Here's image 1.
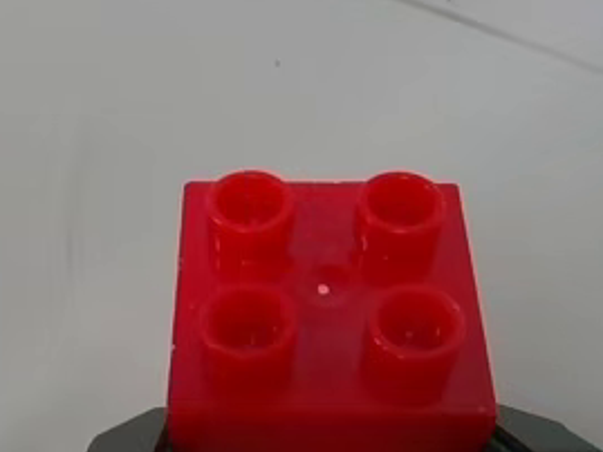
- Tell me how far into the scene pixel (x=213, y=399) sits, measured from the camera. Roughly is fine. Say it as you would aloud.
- three inches
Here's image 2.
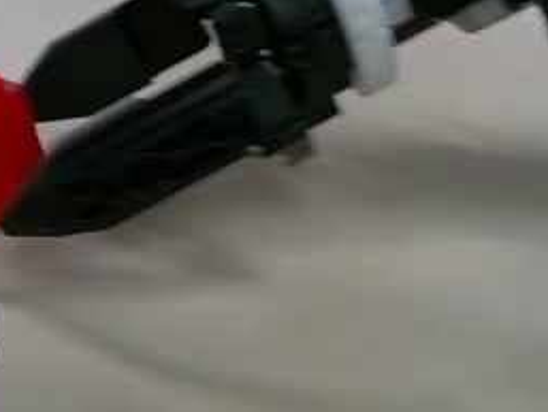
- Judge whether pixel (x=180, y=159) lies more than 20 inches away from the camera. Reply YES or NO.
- NO
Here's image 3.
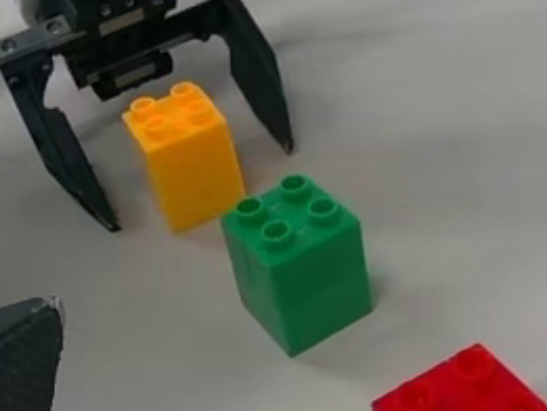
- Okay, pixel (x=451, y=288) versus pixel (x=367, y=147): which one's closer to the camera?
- pixel (x=451, y=288)
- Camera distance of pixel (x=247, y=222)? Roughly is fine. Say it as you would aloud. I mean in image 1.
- four inches
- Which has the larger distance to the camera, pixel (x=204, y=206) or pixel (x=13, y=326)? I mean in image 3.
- pixel (x=204, y=206)
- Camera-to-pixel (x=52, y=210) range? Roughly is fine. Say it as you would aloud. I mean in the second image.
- nine inches
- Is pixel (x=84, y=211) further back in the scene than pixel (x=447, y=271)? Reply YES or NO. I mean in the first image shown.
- YES
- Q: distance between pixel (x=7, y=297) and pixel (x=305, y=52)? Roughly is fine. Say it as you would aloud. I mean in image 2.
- four inches
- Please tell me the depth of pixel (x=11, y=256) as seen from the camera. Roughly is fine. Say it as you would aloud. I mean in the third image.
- twelve inches
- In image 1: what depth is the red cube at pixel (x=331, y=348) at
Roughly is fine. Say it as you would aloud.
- three inches
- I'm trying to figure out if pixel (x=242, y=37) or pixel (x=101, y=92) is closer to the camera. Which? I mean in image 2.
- pixel (x=242, y=37)
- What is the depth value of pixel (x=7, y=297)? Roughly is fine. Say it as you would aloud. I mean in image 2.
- nine inches
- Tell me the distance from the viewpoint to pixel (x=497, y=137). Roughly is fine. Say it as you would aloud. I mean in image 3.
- twelve inches
